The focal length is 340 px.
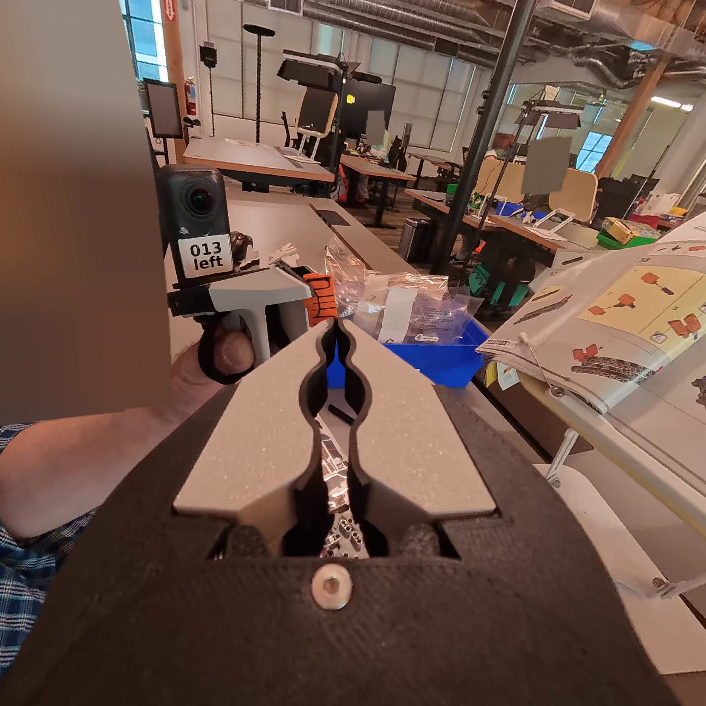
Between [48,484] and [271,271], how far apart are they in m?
0.304

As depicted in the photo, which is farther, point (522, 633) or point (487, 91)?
point (487, 91)

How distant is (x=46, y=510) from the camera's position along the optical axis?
0.292 metres

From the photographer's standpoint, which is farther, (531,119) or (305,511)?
(531,119)

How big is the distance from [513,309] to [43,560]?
10.677 ft

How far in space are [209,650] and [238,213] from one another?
4.909ft

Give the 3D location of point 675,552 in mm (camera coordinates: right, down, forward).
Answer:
(396, 244, 439)

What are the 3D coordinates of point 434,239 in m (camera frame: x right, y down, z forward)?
(0.857, -1.225, 3.646)

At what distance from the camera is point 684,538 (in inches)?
18.09

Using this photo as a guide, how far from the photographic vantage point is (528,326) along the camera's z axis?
451 mm

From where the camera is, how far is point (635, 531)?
0.452 meters

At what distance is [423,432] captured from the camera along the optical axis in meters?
0.081

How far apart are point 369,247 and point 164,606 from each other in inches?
51.16

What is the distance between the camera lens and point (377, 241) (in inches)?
53.18

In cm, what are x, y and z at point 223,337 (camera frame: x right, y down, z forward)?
(-7.7, -1.0, 19.5)

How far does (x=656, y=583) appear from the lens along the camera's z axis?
1.232ft

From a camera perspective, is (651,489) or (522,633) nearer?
(522,633)

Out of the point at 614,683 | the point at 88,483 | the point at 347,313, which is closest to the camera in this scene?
the point at 614,683

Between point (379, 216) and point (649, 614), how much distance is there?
4.605 meters

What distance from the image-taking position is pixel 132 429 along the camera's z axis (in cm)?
27.8

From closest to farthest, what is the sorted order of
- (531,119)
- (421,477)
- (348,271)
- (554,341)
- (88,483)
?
(421,477) → (88,483) → (554,341) → (348,271) → (531,119)

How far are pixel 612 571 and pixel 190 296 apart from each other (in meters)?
0.513

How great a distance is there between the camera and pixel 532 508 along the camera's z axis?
0.066 meters
